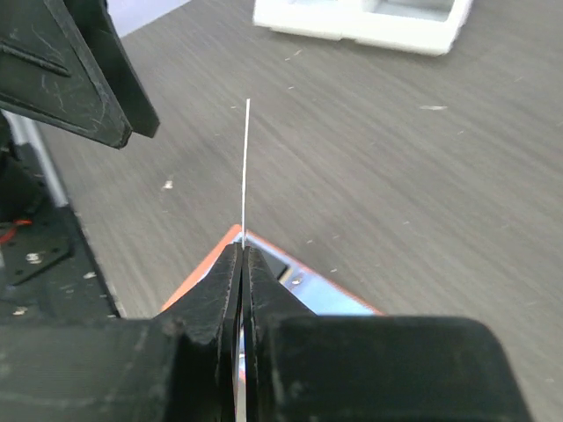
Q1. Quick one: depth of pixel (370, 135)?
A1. The camera is 0.404 m from pixel (370, 135).

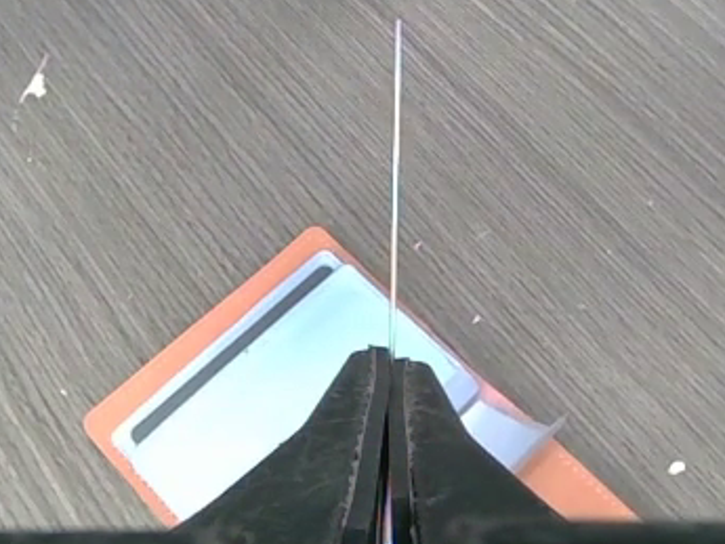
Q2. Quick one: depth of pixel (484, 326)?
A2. The camera is 0.309 m from pixel (484, 326).

